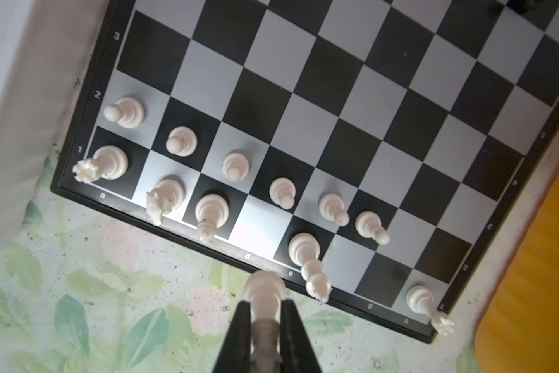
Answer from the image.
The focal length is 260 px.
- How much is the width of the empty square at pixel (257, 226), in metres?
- 0.031 metres.
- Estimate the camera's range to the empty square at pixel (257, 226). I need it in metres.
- 0.167 metres.
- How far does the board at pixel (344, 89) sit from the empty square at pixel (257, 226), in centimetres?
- 9.5 centimetres.
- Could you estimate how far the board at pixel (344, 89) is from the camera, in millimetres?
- 156 millimetres.
